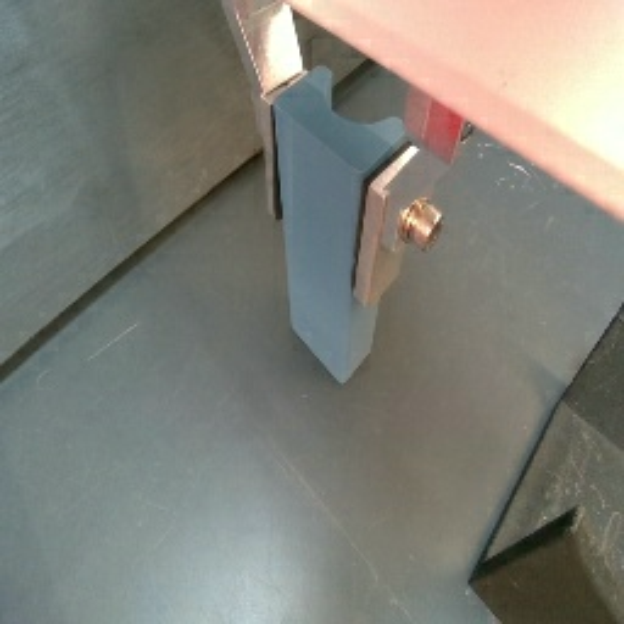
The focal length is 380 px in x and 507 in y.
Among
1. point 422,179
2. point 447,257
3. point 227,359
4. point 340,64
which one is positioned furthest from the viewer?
point 340,64

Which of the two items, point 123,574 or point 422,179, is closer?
point 422,179

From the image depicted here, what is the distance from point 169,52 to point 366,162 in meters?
0.173

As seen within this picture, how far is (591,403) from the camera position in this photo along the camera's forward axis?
16.7 cm

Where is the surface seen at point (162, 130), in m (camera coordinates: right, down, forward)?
(-0.085, -0.082, 0.225)

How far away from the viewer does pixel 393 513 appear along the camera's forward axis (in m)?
0.162

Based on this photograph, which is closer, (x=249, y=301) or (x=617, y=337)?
(x=617, y=337)

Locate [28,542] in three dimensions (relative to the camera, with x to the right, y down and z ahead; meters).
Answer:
(-0.120, 0.074, 0.164)

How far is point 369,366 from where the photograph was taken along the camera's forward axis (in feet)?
0.632

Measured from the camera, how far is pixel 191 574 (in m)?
0.156

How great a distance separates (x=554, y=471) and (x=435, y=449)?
49mm

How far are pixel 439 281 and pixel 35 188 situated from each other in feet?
0.719

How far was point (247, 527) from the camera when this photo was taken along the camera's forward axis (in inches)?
6.39

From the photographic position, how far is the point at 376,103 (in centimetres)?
28.6

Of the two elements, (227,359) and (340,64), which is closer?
(227,359)

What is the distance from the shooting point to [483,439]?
0.174 metres

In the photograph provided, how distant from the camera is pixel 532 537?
4.23 inches

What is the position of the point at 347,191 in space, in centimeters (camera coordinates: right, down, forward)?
(1.3, -2.8, 11.5)

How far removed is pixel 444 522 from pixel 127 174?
0.695 ft

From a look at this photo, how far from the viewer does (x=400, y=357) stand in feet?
0.638

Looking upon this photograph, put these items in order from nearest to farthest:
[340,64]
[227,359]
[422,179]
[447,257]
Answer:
[422,179]
[227,359]
[447,257]
[340,64]

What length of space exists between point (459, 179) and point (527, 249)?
0.180 ft

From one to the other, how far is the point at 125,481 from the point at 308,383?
0.298 feet
